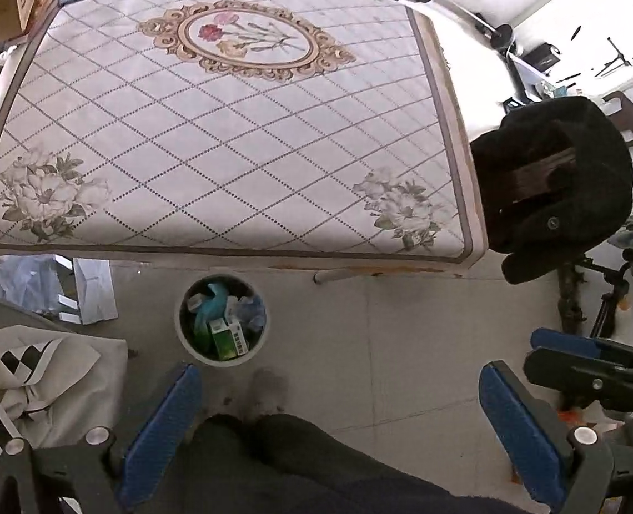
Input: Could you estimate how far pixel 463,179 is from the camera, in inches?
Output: Approx. 23.6 inches
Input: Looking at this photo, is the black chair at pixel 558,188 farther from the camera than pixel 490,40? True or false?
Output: False
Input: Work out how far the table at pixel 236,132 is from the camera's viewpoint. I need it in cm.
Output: Approx. 44.2 centimeters
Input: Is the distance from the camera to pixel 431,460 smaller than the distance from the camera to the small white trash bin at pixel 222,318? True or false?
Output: False
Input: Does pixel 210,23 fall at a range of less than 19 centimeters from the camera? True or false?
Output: False
